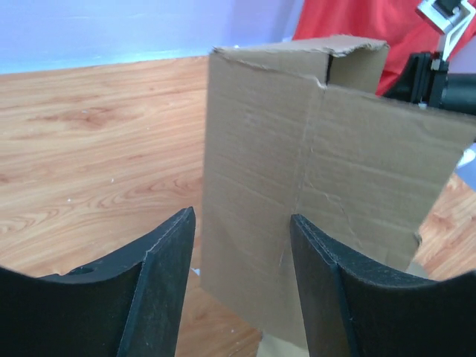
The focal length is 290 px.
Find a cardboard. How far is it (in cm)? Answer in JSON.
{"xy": [339, 155], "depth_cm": 13.5}
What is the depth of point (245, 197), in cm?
16.8
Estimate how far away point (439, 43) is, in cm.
30.1
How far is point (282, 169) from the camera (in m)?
0.15
